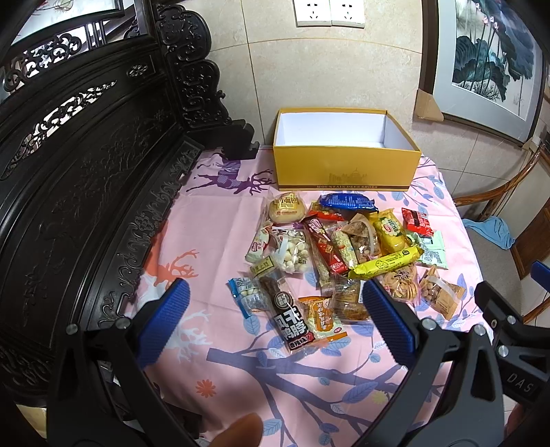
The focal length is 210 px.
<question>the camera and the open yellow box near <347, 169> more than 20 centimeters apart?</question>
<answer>Yep.</answer>
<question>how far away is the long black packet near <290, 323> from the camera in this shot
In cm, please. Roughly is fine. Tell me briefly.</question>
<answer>Estimated at 27 centimeters.</answer>
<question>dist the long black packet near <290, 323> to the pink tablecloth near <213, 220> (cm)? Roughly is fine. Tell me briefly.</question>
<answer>~28 centimeters</answer>
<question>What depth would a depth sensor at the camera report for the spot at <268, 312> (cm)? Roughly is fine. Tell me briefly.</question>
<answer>Maybe 31 centimeters.</answer>
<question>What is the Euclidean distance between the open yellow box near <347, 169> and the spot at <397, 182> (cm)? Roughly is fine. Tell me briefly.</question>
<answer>They're about 13 centimeters apart.</answer>
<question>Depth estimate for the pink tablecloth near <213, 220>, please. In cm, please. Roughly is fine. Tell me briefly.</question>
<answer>Its depth is about 45 centimeters.</answer>
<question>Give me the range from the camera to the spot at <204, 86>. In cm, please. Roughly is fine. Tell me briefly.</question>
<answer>I'd estimate 43 centimeters.</answer>
